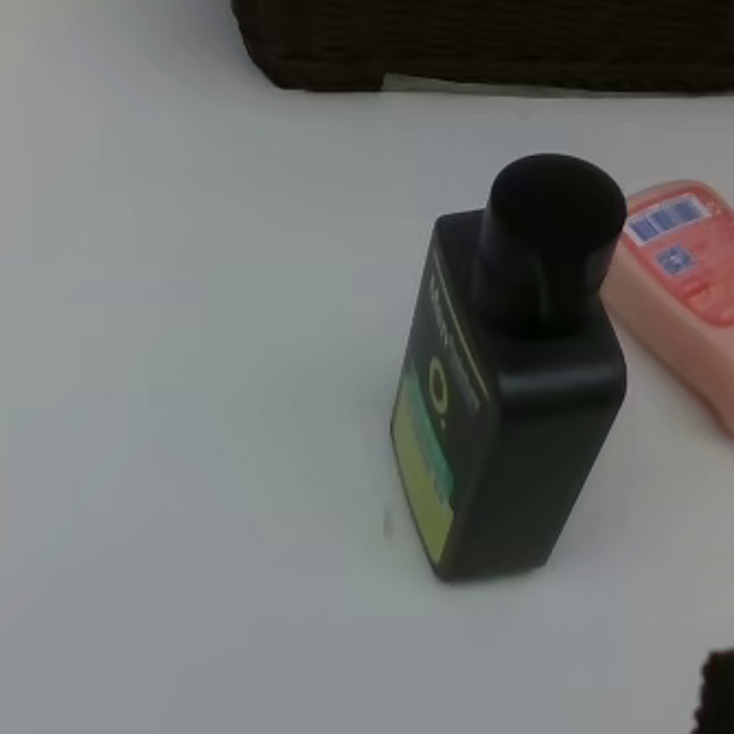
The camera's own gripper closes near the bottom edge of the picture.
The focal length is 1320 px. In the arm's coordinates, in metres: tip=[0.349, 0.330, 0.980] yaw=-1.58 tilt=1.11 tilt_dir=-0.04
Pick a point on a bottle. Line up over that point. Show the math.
Bottle: at (511, 393)
Going straight down, the gripper lands: below the image
Gap right in the image ~ 0.080 m
Gap up in the image ~ 0.152 m
Image right, in the arm's axes = (cos(yaw), sin(yaw)) = (cos(-1.58), sin(-1.58)) = (-0.009, -1.000)
Image up, in the arm's axes = (-sin(yaw), cos(yaw)) = (1.000, -0.009)
Move = gap right * image right + gap up * image up = 0.080 * (-0.009, -1.000) + 0.152 * (1.000, -0.009) = (0.151, -0.081) m
Target = tip + move = (0.349, 0.330) + (0.151, -0.081) = (0.500, 0.249) m
Distance to move = sqrt(0.151**2 + (-0.081)**2) = 0.171 m
Lined up already (within 0.02 m)? 0.171 >= 0.02, so no
